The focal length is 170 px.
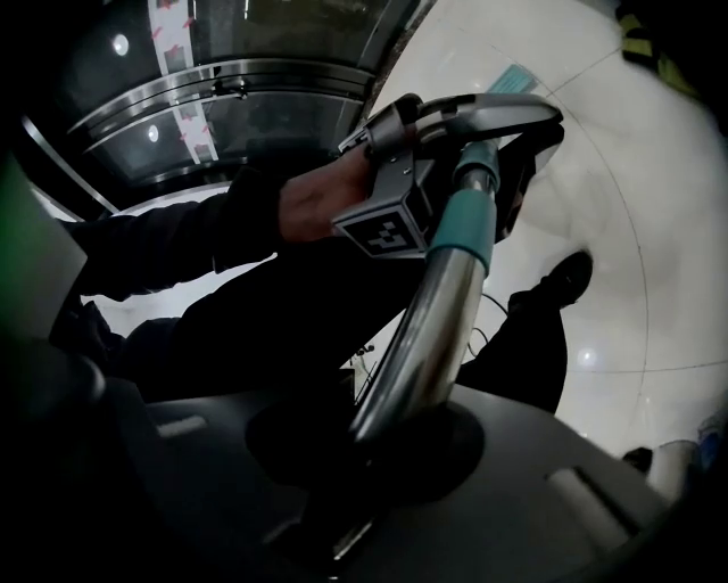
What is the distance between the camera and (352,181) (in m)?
0.139

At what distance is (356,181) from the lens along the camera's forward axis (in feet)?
0.454

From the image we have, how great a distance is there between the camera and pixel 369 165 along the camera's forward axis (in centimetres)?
13.2
